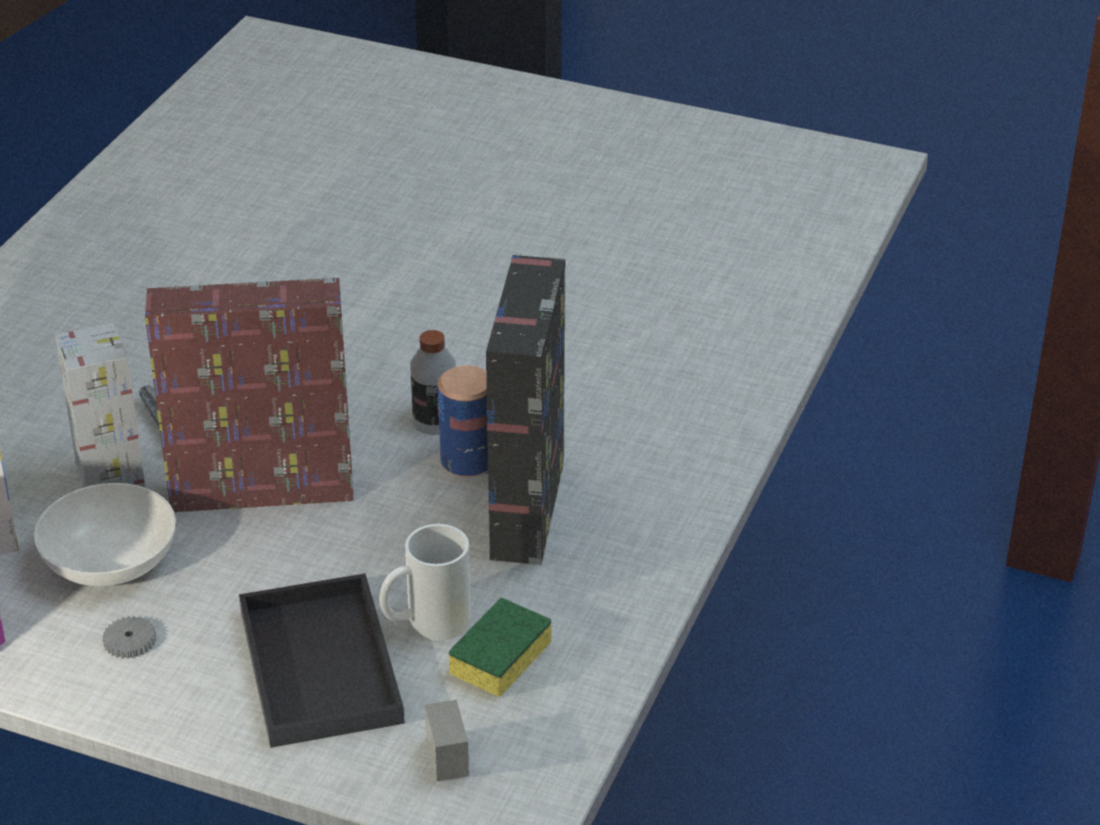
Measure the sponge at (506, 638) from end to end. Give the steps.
True span ~ 10.7 cm
Opposite edges: (467, 681), (532, 611)
Apparent span = sqrt((532 - 467)**2 + (681 - 611)**2) = 96 px
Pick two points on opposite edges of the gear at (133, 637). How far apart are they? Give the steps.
True span ~ 5.6 cm
Opposite edges: (103, 637), (155, 637)
Apparent span = 155 - 103 = 52 px
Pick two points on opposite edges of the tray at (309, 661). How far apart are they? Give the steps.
True span ~ 14.5 cm
Opposite edges: (254, 673), (385, 645)
Apparent span = sqrt((385 - 254)**2 + (673 - 645)**2) = 134 px
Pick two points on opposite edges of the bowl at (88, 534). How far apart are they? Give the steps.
True span ~ 15.5 cm
Opposite edges: (34, 534), (174, 534)
Apparent span = 174 - 34 = 140 px
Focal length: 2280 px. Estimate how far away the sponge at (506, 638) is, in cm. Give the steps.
Distance from the camera = focal length * true span / apparent span = 2280 * 10.7 / 96 = 254.1 cm
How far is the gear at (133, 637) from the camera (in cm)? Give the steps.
Distance from the camera = focal length * true span / apparent span = 2280 * 5.6 / 52 = 245.5 cm
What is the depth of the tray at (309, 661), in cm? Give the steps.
Distance from the camera = focal length * true span / apparent span = 2280 * 14.5 / 134 = 246.7 cm
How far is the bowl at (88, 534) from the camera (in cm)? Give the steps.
Distance from the camera = focal length * true span / apparent span = 2280 * 15.5 / 140 = 252.4 cm
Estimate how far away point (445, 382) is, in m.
2.642
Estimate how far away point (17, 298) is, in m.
2.986
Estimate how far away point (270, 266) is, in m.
3.046
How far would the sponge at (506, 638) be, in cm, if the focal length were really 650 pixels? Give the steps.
Distance from the camera = focal length * true span / apparent span = 650 * 10.7 / 96 = 72.4 cm
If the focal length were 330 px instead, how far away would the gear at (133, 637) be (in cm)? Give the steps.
Distance from the camera = focal length * true span / apparent span = 330 * 5.6 / 52 = 35.5 cm
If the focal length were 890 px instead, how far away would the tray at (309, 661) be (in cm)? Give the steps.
Distance from the camera = focal length * true span / apparent span = 890 * 14.5 / 134 = 96.3 cm
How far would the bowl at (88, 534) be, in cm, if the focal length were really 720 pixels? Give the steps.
Distance from the camera = focal length * true span / apparent span = 720 * 15.5 / 140 = 79.7 cm
